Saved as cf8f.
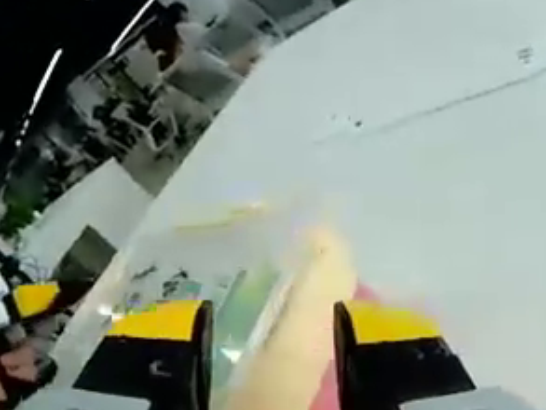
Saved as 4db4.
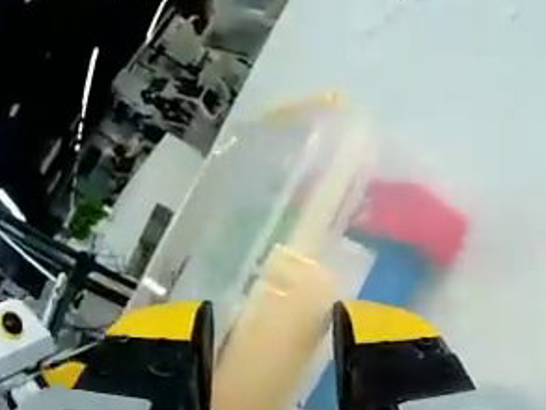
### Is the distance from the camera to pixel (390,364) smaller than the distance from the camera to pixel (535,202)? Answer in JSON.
{"estimate": true}

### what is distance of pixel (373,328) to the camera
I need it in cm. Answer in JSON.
{"estimate_cm": 9.7}

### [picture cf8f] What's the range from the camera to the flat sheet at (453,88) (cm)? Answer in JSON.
{"estimate_cm": 35.1}

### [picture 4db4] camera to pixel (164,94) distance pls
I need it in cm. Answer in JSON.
{"estimate_cm": 465.2}

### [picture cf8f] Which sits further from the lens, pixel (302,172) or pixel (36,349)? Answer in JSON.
{"estimate": "pixel (302,172)"}

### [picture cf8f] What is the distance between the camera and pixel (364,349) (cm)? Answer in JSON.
{"estimate_cm": 9.0}

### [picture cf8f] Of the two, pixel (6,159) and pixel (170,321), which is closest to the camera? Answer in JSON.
{"estimate": "pixel (170,321)"}

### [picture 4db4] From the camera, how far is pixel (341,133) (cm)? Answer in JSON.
{"estimate_cm": 14.6}

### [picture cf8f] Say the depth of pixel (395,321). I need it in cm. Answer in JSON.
{"estimate_cm": 10.2}

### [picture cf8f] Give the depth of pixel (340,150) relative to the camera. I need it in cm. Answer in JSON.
{"estimate_cm": 43.4}

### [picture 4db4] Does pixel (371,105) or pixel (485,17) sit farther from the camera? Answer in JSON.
{"estimate": "pixel (371,105)"}

